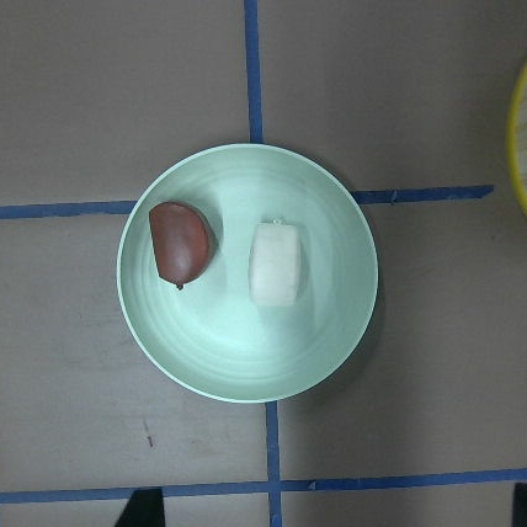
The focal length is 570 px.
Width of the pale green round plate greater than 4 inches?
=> yes
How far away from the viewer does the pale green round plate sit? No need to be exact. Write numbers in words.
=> eighteen inches
